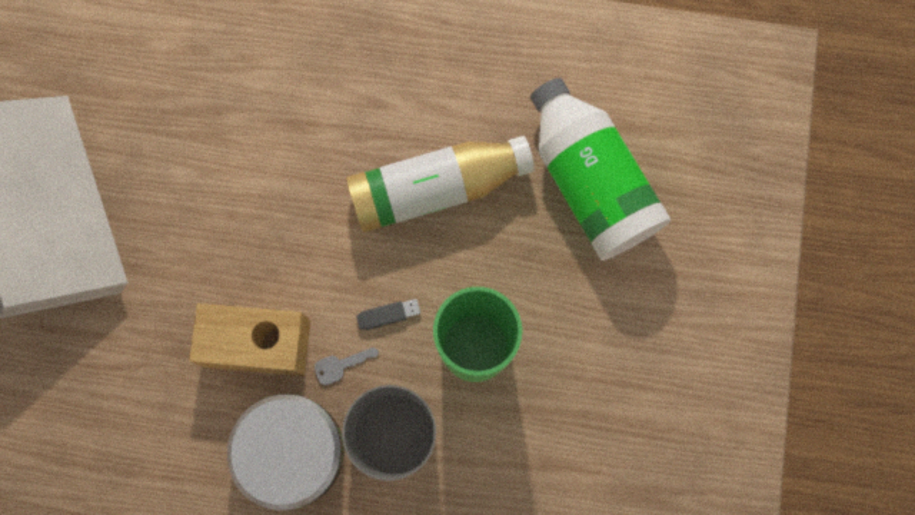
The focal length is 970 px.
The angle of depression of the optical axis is 78 degrees.
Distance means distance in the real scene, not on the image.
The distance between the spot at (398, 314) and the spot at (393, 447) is 104 mm.
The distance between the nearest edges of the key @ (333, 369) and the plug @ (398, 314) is 14 mm.
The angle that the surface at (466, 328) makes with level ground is 1 degree.
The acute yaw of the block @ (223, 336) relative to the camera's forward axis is 85 degrees.
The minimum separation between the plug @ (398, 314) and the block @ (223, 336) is 37 mm.
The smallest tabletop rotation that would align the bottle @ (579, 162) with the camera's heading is 28 degrees.
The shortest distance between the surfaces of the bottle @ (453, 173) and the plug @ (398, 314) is 60 mm.
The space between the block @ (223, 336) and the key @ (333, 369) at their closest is 8 mm.
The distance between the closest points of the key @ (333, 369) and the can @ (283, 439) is 15 mm.
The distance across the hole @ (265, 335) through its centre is 22 mm.
